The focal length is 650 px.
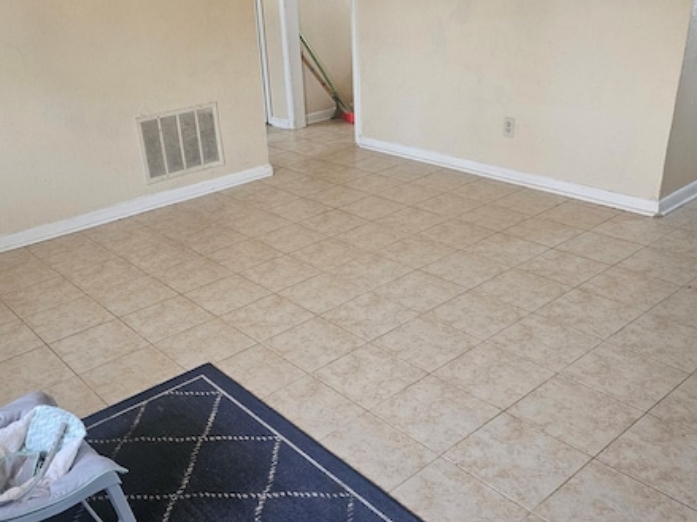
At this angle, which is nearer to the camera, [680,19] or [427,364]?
[427,364]

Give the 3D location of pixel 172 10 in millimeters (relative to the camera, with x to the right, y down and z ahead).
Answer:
(-1011, -1434, 3714)

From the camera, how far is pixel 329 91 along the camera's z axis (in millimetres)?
5909

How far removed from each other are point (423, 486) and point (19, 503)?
3.39ft

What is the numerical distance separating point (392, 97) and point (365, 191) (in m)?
0.90

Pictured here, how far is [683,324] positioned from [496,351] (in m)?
0.75

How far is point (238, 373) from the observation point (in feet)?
7.65

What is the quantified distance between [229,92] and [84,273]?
1588mm

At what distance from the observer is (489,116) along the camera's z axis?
4117 millimetres

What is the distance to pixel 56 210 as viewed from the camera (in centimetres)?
358

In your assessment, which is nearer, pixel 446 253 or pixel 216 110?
pixel 446 253

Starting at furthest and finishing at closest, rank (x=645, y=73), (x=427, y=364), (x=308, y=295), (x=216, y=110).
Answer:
(x=216, y=110), (x=645, y=73), (x=308, y=295), (x=427, y=364)

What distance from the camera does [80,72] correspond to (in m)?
3.45

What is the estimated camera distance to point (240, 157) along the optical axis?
4307mm

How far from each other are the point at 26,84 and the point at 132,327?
1.56m

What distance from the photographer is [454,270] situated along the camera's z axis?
3.04m

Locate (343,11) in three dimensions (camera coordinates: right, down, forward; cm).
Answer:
(-5, -217, 579)

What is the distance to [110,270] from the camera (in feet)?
10.4

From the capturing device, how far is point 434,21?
4181 mm

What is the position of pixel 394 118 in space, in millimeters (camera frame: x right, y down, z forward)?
(318, -1008, 4693)

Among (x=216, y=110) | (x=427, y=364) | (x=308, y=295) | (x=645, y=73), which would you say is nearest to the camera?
(x=427, y=364)

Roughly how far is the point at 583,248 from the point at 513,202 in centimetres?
69
